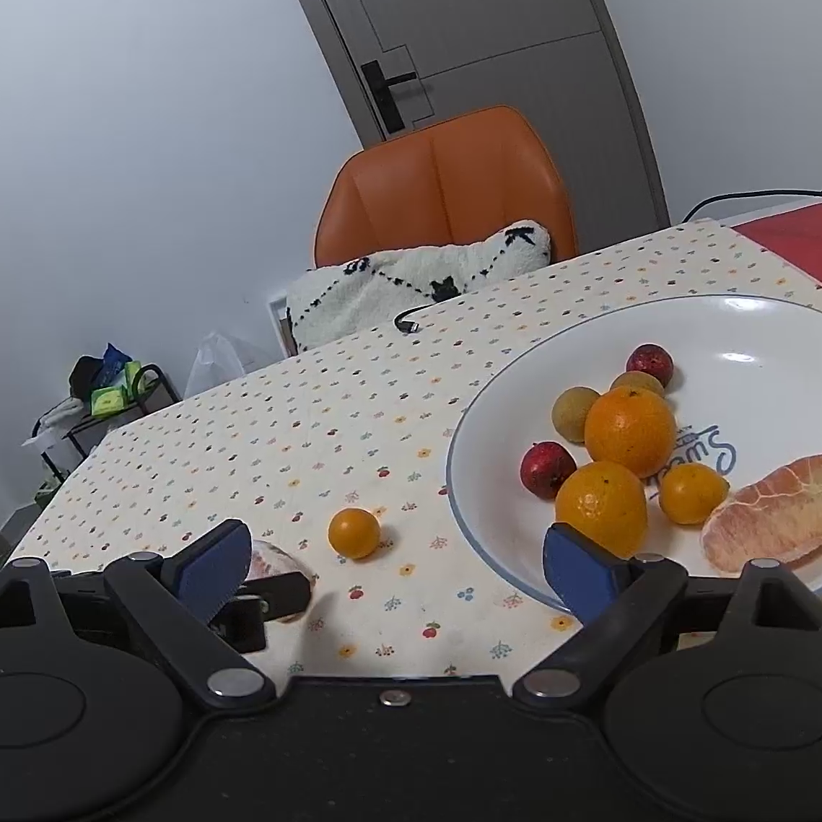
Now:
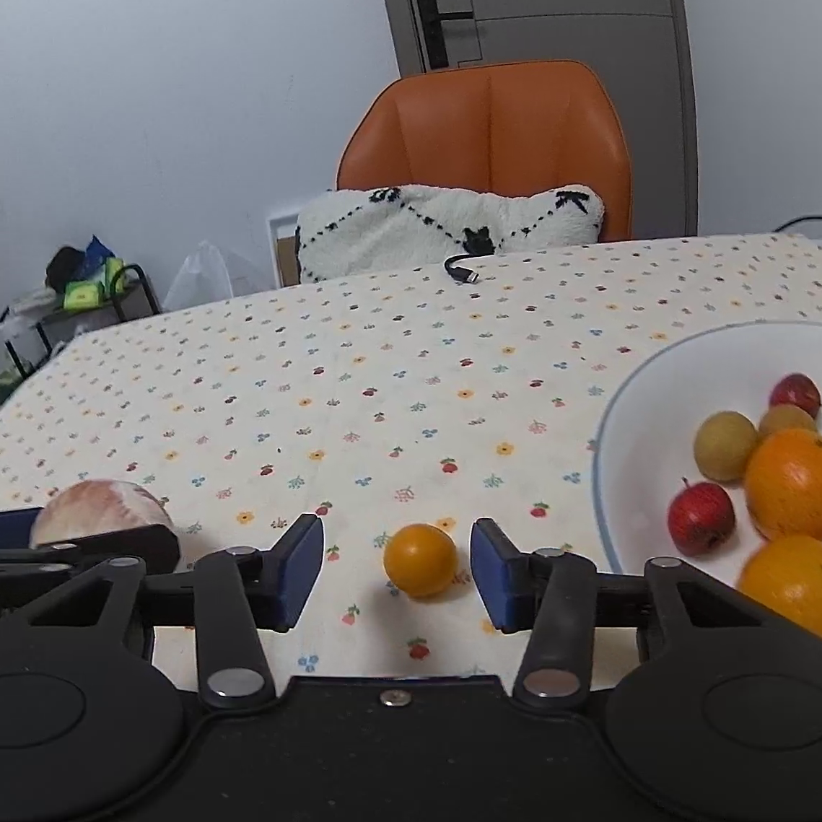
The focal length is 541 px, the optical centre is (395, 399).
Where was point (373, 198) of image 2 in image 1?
[347, 271]
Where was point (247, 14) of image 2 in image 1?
[211, 114]
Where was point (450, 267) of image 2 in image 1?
[398, 322]
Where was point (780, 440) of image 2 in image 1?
[605, 399]
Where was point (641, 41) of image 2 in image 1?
[577, 61]
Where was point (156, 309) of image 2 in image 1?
[176, 401]
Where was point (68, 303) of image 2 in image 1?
[95, 410]
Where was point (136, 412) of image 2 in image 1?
[163, 480]
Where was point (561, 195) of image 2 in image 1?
[509, 233]
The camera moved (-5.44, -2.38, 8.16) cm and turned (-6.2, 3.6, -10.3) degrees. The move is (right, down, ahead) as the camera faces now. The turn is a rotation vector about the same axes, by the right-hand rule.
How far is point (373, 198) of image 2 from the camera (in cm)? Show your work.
Match in image 1: (347, 271)
Lens distortion: too large to triangulate
Depth by eye ≈ 77.2 cm
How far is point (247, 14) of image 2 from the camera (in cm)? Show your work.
Match in image 1: (211, 114)
Lens distortion: too large to triangulate
Depth by eye ≈ 127.3 cm
